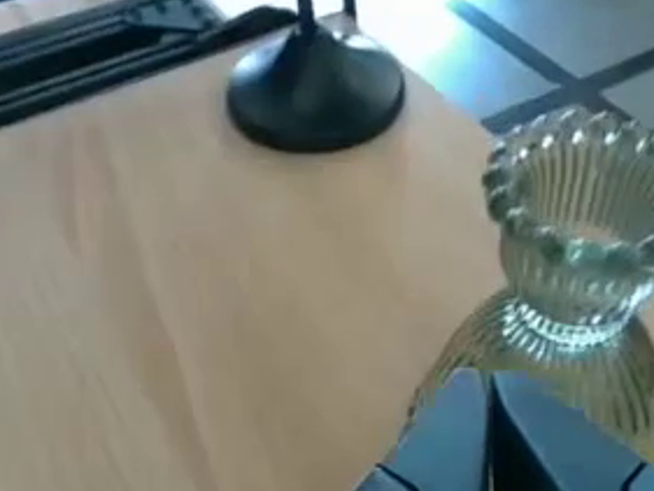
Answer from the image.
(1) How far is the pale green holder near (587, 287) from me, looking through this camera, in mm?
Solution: 125 mm
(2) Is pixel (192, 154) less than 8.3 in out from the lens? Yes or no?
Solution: no
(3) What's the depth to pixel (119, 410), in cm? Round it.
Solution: 21 cm
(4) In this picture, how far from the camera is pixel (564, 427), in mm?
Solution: 82 mm
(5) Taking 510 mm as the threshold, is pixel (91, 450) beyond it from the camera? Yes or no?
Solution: no
